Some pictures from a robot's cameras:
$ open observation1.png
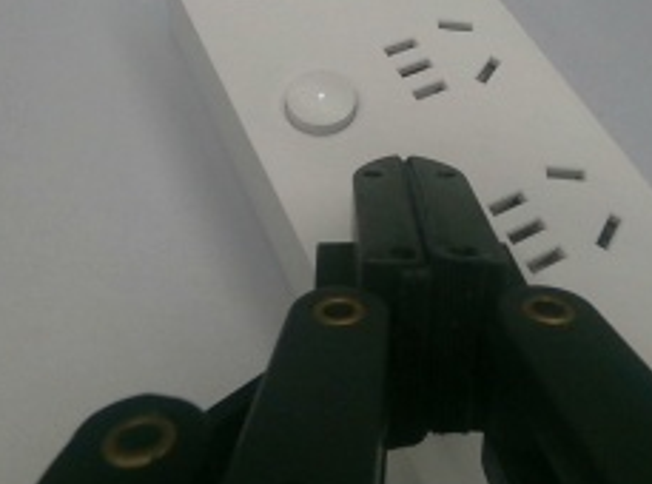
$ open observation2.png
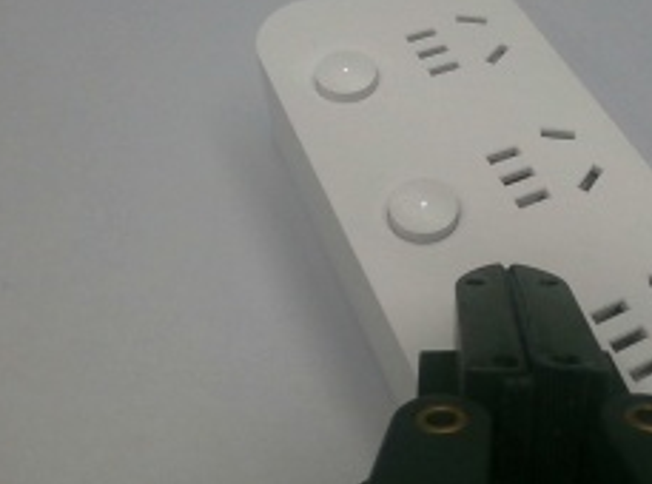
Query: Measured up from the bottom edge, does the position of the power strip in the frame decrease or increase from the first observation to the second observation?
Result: Decrease
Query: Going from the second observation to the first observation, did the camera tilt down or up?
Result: Down
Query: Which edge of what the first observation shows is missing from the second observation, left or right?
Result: Right
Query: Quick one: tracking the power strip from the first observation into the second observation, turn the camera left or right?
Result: Right
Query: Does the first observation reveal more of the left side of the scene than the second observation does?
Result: No
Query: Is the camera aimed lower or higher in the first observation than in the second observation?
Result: Lower
